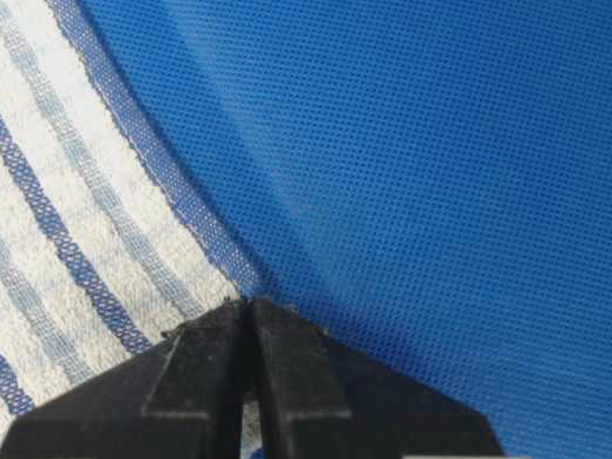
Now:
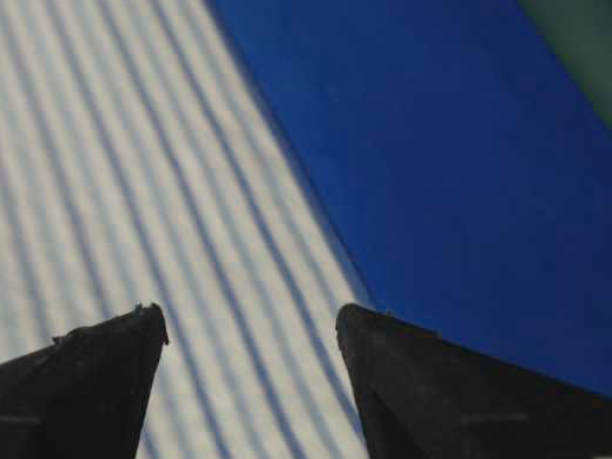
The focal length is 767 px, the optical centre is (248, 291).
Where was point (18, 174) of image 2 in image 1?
out of view
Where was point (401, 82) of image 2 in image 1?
out of view
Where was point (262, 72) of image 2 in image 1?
out of view
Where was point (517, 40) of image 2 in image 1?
out of view
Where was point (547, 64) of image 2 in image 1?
out of view
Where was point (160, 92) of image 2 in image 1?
out of view
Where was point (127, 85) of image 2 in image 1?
out of view
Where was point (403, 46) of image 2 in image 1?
out of view
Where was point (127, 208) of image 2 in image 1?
out of view
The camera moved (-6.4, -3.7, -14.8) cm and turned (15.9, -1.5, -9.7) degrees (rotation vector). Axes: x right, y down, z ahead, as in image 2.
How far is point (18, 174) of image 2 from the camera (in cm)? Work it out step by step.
In image 1: out of view, so can't triangulate
Estimated depth ≈ 38.6 cm
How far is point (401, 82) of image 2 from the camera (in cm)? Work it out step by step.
In image 1: out of view, so can't triangulate
Estimated depth ≈ 40.7 cm
